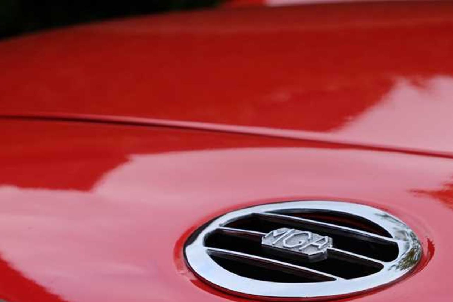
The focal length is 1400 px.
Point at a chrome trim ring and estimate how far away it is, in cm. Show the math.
Pixel: (315, 276)
Opposite edges: (184, 255), (421, 249)
Span in pixels = sqrt((421 - 184)**2 + (255 - 249)**2) = 237 px
Physical span ~ 15.5 cm
Depth = focal length * physical span / span in pixels = 1400 * 15.5 / 237 = 91.6 cm
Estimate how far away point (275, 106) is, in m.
1.139
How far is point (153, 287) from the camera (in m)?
0.919
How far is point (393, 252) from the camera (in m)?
0.915
